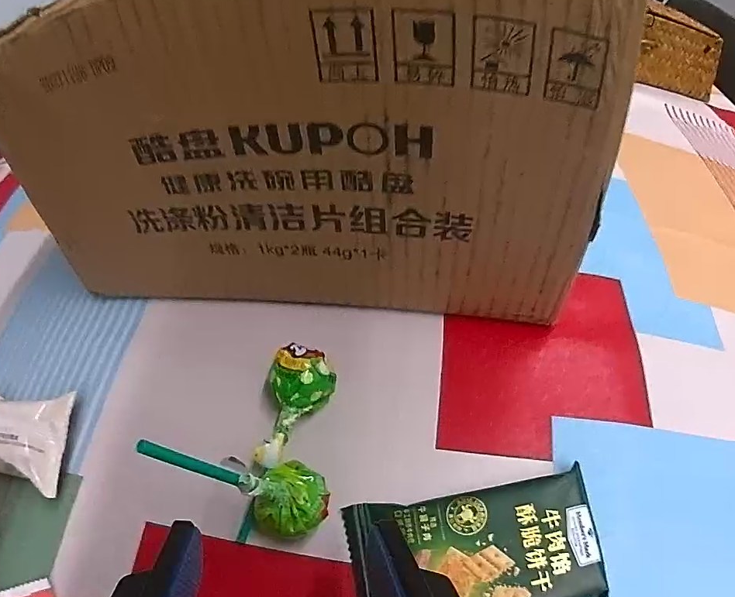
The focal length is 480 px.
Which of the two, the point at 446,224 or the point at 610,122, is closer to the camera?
the point at 610,122

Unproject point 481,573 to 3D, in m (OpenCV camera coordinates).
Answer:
(0.039, 0.082, 0.128)

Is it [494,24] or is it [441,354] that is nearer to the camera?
[494,24]

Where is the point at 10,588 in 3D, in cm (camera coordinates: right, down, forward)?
(-14.2, 11.1, 12.5)

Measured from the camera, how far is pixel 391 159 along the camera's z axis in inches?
5.87

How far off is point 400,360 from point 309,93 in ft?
0.363

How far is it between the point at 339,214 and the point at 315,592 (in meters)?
0.131

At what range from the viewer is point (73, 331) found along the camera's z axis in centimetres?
21.4

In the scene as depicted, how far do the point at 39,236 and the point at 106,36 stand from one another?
22.3 cm

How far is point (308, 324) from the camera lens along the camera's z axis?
20.9 centimetres

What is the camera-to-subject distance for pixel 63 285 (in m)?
0.239

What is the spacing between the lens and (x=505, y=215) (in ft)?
0.523

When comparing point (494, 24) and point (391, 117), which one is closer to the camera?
point (494, 24)

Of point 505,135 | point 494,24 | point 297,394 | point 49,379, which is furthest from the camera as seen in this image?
point 49,379

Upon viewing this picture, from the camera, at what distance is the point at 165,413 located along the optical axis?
0.593ft

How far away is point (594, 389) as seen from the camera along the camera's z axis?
0.184m

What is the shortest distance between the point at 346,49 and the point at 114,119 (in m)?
0.081

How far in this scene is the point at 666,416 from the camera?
175 mm

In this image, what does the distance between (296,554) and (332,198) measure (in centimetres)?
12.3

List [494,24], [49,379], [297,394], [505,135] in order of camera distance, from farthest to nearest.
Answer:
[49,379]
[297,394]
[505,135]
[494,24]

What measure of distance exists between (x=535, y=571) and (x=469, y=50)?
15.3 cm

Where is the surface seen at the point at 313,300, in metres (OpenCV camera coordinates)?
(-0.024, 0.001, 0.210)

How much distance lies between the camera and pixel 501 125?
0.133m
